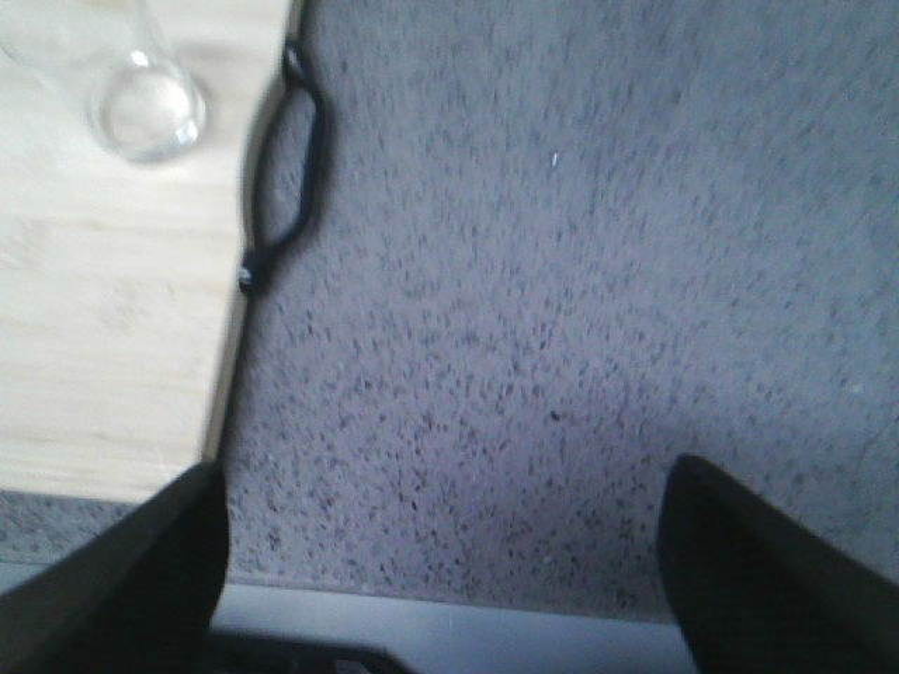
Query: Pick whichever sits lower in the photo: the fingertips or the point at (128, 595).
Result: In the photo, the point at (128, 595) appears lower than the fingertips.
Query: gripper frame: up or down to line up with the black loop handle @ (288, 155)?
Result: Shift up.
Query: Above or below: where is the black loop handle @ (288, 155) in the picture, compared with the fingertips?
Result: The black loop handle @ (288, 155) appears above the fingertips in the picture.
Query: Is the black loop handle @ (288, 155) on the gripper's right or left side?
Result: Hmm, left.
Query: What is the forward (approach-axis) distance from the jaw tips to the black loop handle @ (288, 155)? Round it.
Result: 21 centimetres more.
